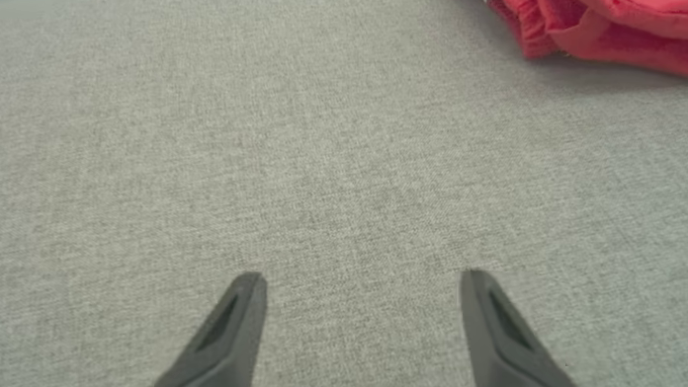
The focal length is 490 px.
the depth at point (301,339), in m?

0.139 metres.

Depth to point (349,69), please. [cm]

23.5 centimetres.

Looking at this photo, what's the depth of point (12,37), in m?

0.276 metres.

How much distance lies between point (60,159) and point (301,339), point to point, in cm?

12.8 centimetres.

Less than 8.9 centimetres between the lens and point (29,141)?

Nope.

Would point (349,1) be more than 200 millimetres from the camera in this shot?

Yep.

